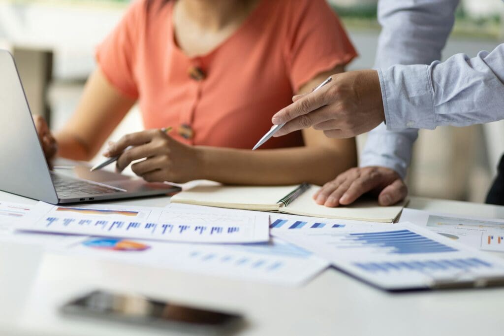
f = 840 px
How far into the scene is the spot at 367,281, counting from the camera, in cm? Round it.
approximately 79 centimetres
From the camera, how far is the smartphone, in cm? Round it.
approximately 69 centimetres
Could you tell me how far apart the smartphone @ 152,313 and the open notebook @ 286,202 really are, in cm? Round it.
approximately 40 centimetres
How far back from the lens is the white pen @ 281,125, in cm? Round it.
approximately 98 centimetres
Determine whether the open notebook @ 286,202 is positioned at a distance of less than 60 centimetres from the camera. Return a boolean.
false
